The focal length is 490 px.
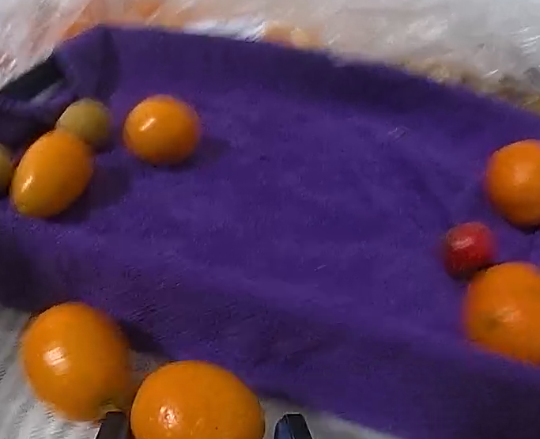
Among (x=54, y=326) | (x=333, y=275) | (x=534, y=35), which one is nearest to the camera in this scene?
(x=54, y=326)

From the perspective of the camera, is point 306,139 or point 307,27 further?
point 307,27

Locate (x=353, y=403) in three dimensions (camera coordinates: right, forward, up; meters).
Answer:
(0.026, 0.135, -0.053)

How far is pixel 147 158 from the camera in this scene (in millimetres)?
223

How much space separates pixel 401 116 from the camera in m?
0.283

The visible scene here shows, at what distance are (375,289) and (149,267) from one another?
0.292 feet

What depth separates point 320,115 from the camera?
287mm

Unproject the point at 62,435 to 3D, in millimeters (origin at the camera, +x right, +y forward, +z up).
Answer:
(-62, 126, -64)

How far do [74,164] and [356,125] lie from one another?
0.530 ft

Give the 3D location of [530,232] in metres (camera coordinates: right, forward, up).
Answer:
(0.131, 0.221, -0.002)

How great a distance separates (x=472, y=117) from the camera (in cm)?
27.1

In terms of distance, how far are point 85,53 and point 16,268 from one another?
0.187 m

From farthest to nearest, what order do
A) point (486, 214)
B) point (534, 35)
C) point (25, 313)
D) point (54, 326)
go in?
point (534, 35) > point (486, 214) > point (25, 313) > point (54, 326)

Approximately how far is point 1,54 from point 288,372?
30.3cm

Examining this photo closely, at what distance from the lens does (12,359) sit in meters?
0.145

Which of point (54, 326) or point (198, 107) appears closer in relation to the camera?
point (54, 326)

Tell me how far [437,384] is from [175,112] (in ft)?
0.530

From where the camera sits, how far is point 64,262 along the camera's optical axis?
0.141 metres

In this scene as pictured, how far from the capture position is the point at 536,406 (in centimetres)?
11.9

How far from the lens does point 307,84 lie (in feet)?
0.957

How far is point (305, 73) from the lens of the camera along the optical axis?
0.290m

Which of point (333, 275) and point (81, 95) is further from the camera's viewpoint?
point (81, 95)

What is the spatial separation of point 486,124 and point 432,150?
0.137 ft
